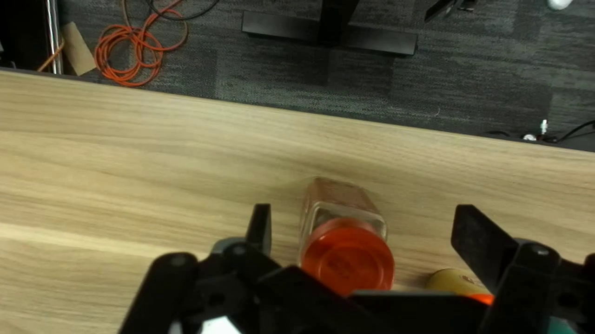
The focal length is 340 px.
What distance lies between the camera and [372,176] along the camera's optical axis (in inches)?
10.16

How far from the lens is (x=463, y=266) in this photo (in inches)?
10.58

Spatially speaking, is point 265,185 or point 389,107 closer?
point 265,185

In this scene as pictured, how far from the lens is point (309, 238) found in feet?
0.548

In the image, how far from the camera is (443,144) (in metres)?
0.253

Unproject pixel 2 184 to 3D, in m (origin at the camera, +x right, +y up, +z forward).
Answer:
(-0.231, -0.012, 0.266)

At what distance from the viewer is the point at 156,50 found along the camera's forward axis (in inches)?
52.22

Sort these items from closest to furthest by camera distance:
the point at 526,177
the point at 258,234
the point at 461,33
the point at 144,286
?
the point at 144,286, the point at 258,234, the point at 526,177, the point at 461,33

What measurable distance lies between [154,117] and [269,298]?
0.675 ft

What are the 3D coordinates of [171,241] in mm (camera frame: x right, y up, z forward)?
(-101, -57, 271)

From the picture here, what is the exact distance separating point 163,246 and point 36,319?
130mm

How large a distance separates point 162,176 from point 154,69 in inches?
48.97

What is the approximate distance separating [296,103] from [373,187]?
1.130 meters

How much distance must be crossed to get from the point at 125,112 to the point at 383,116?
120.5 centimetres

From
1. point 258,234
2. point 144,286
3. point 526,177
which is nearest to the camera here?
point 144,286

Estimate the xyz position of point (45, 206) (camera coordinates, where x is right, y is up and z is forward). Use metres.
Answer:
(-0.199, -0.029, 0.268)

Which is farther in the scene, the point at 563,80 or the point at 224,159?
the point at 563,80

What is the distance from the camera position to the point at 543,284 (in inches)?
3.56

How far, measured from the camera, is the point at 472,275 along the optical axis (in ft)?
0.878

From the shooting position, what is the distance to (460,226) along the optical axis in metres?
0.152

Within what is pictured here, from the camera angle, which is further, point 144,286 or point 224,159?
point 224,159

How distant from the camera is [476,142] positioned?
0.251 metres

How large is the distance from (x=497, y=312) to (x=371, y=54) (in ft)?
4.388
